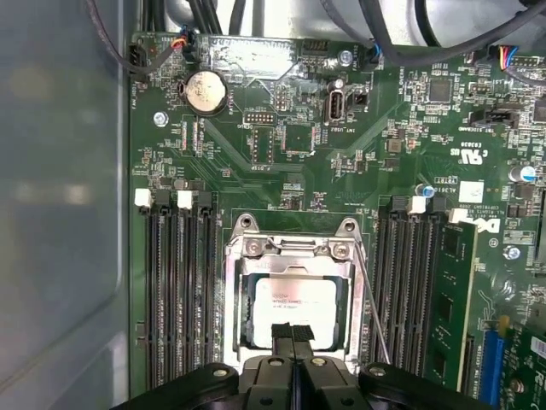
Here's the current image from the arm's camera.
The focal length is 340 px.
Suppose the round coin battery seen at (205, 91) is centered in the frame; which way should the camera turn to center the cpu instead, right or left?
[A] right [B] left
A
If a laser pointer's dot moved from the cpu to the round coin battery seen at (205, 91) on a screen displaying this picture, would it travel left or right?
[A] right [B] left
B
